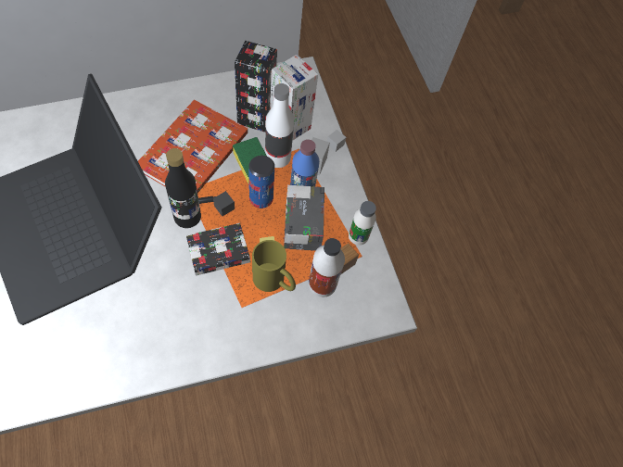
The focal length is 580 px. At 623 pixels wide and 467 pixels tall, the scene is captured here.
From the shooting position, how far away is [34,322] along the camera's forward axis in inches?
43.99

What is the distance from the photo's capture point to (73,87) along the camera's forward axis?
1.537 m

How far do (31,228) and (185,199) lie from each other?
353 mm

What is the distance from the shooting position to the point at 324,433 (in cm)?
175.4

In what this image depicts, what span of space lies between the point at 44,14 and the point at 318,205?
787mm

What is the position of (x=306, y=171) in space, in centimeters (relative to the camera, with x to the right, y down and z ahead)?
(-1.1, -12.6, 119.1)

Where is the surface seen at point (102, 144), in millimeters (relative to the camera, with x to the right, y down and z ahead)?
(-426, -182, 1160)

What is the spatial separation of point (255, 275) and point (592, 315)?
136.9cm

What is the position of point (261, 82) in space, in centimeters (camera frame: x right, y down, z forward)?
(-10.5, -32.0, 122.6)

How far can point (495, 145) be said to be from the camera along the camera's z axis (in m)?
2.308

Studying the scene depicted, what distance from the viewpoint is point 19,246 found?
1.175 m

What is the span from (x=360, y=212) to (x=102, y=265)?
21.16 inches

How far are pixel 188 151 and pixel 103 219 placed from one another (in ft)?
0.806

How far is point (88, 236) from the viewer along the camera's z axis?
1199 millimetres

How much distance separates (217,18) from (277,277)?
0.747 metres

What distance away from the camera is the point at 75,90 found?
5.079 ft

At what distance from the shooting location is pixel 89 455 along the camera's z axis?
1662 mm

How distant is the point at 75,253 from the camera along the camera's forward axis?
1179mm
